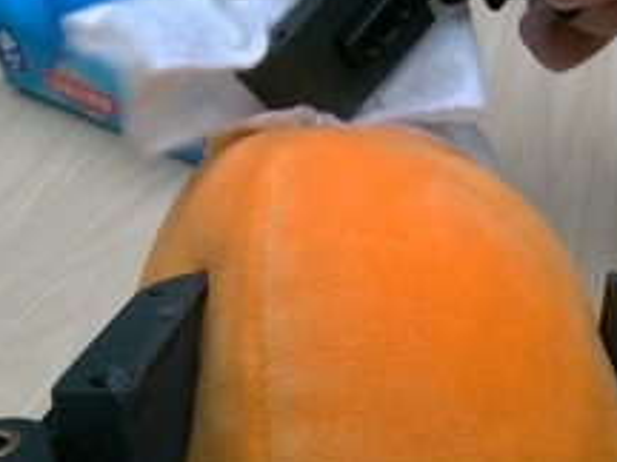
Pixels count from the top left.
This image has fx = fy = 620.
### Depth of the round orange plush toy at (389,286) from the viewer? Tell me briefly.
Looking through the camera, the round orange plush toy at (389,286) is about 82mm away.

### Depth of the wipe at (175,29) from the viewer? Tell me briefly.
Looking through the camera, the wipe at (175,29) is about 120mm away.

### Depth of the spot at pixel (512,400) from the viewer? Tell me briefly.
Looking through the camera, the spot at pixel (512,400) is about 77mm away.

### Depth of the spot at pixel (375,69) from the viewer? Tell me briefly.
Looking through the camera, the spot at pixel (375,69) is about 132mm away.

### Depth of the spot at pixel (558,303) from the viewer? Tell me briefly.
Looking through the camera, the spot at pixel (558,303) is about 90mm away.

